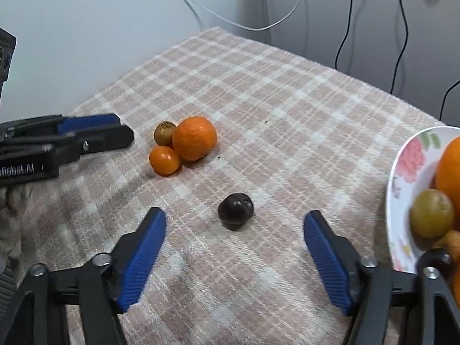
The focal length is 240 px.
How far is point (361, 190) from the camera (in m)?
0.164
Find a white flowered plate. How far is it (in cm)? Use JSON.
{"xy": [412, 173], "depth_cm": 13.7}
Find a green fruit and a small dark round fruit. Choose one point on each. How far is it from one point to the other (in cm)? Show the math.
Green fruit: at (431, 213), depth ≈ 10.4 cm
Small dark round fruit: at (235, 209), depth ≈ 15.3 cm
Offset across the image ≈ 11.9 cm
Depth offset = 15.3 - 10.4 = 4.9 cm
Distance = √(offset across the image² + depth offset²) = √(11.9² + 4.9²) = 12.9 cm
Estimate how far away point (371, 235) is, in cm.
14.0
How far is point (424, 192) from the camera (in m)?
0.116
